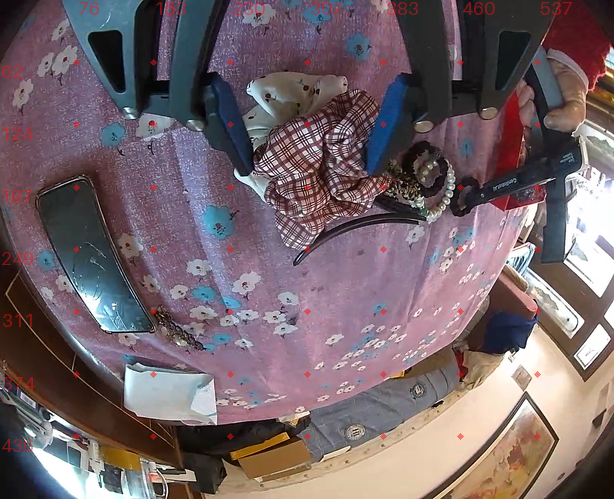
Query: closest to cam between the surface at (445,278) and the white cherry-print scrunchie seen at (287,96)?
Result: white cherry-print scrunchie seen at (287,96)
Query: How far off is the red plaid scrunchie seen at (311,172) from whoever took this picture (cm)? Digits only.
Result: 11.4
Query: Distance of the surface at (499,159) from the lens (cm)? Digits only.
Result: 25.0
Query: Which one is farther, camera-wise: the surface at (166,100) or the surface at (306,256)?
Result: surface at (306,256)
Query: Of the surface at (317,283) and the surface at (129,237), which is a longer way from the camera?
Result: surface at (317,283)
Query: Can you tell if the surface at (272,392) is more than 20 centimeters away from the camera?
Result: Yes.
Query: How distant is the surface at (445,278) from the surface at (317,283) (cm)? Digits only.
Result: 24.8
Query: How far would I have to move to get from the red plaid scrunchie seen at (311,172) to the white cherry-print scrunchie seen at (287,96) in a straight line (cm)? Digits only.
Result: 5.0
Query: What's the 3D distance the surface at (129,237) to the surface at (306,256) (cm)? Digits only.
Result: 15.5
